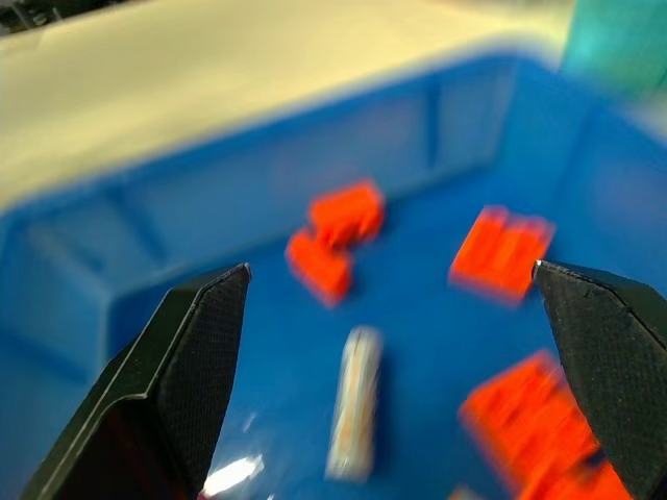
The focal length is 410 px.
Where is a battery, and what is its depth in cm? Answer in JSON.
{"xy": [352, 440], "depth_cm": 13.8}
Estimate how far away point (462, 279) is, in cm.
17.8
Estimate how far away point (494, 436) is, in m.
0.131
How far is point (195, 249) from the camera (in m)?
0.203
